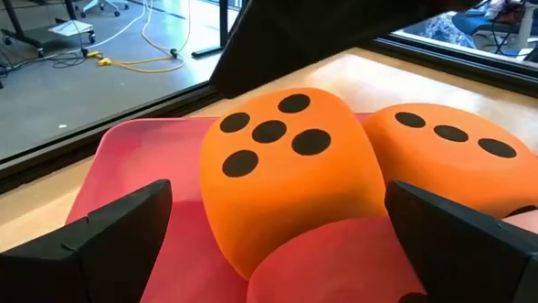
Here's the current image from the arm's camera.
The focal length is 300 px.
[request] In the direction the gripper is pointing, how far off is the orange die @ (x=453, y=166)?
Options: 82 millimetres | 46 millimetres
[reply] 46 millimetres
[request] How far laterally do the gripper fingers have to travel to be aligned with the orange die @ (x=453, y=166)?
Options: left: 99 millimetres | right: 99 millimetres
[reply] right: 99 millimetres
